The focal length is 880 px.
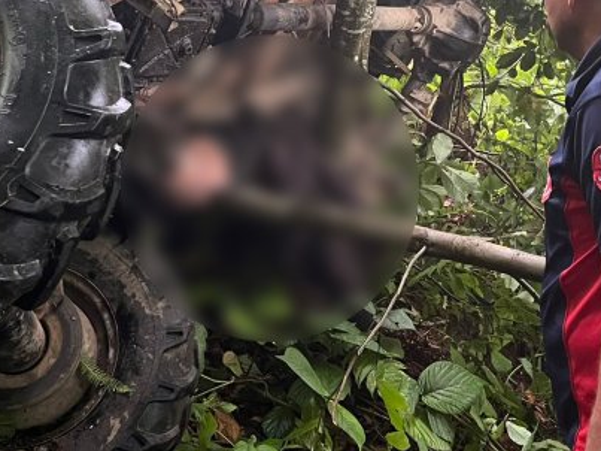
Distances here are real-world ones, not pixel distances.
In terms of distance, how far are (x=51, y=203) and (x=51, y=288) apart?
0.25m

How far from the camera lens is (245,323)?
3067 mm

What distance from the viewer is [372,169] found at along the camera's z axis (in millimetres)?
2694

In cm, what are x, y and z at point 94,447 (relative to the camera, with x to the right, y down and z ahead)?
(-60, 64, 263)

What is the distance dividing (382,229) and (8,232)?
4.37 feet

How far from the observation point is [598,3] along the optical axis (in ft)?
7.78

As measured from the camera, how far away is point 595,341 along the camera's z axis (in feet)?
7.20

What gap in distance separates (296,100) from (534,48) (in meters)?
3.65

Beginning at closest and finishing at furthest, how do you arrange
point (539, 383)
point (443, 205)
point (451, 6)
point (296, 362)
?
point (296, 362) → point (539, 383) → point (443, 205) → point (451, 6)

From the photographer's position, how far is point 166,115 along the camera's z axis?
2574mm

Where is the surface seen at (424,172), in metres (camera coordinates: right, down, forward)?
(0.55, -0.24, 3.91)

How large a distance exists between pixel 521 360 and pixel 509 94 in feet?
7.55

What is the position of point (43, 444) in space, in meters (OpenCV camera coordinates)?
(-0.74, 0.63, 2.60)

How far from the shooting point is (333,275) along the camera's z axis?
9.30 ft

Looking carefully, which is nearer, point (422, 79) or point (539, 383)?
point (539, 383)

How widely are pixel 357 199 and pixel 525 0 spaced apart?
4.09 m

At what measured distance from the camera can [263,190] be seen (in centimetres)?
259

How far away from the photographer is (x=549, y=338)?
2.40 metres

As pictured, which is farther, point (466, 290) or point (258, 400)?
point (466, 290)

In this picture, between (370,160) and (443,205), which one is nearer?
(370,160)

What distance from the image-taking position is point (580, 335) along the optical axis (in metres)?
2.23

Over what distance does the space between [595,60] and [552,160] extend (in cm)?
29

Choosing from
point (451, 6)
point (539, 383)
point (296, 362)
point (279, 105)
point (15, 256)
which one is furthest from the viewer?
point (451, 6)
